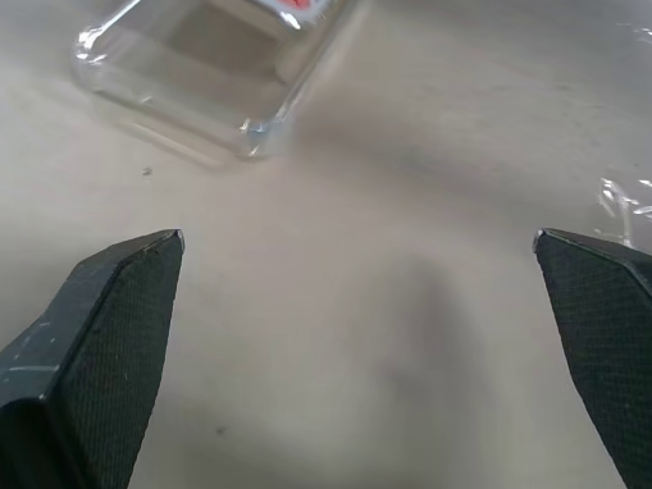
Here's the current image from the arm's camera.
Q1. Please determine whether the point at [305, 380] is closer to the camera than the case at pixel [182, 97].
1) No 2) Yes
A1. 2) Yes

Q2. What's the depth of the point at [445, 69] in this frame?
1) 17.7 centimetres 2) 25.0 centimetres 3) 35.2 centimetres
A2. 1) 17.7 centimetres

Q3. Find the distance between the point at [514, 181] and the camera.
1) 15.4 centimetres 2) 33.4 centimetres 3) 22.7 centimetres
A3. 1) 15.4 centimetres

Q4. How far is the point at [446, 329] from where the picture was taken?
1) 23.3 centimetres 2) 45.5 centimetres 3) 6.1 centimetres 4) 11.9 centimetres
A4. 4) 11.9 centimetres

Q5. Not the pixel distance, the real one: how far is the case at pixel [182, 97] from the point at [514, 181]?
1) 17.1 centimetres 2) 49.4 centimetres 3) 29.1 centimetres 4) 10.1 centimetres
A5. 4) 10.1 centimetres

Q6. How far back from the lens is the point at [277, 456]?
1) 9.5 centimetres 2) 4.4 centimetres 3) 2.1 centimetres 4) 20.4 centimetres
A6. 1) 9.5 centimetres

